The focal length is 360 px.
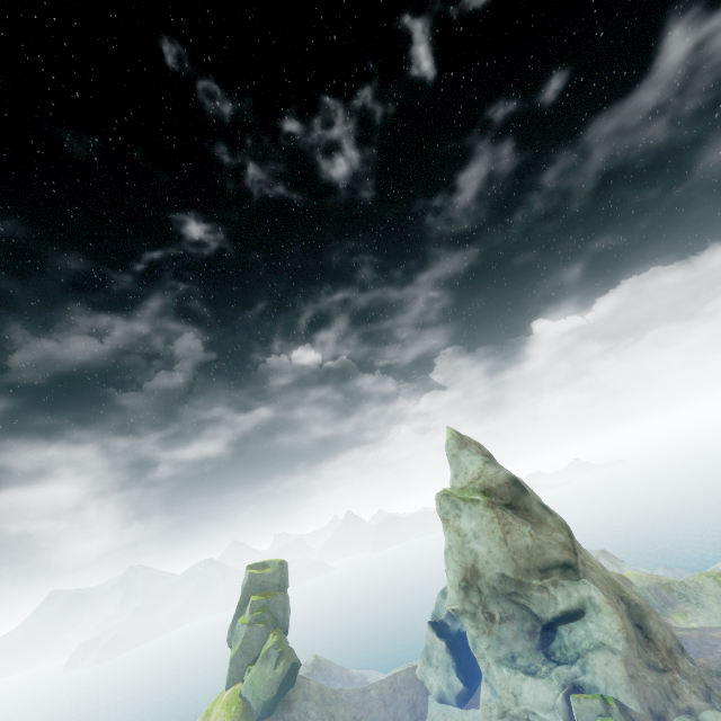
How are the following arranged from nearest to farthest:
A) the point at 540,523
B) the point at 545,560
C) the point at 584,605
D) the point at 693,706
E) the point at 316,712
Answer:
the point at 693,706 → the point at 584,605 → the point at 545,560 → the point at 540,523 → the point at 316,712

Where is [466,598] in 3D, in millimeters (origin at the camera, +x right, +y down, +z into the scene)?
(9930, 22224, 33625)

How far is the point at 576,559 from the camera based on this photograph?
1281 inches

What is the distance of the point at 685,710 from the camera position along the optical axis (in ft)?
78.6

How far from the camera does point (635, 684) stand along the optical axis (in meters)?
24.9

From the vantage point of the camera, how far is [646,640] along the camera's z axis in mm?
28016

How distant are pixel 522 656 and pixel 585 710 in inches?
245

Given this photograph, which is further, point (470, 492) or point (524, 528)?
point (470, 492)

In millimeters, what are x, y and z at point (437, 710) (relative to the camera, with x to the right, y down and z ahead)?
(9392, 42572, 43875)

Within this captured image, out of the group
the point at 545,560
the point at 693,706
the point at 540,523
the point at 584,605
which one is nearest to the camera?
the point at 693,706

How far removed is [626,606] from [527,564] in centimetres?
771

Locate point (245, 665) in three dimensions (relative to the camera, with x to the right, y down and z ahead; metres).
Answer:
(-15.96, 42.11, 49.81)

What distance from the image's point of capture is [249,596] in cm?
5562

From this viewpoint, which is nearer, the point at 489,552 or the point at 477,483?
the point at 489,552

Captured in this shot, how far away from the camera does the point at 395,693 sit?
48.3 meters

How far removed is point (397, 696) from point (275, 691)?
16.0 metres

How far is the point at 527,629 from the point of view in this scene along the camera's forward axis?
31.2 m

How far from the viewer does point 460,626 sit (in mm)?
47375

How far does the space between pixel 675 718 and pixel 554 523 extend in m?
13.7

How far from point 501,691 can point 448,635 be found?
858 inches

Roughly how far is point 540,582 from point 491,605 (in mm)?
4829

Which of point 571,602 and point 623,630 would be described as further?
point 571,602

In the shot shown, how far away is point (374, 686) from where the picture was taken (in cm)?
5025
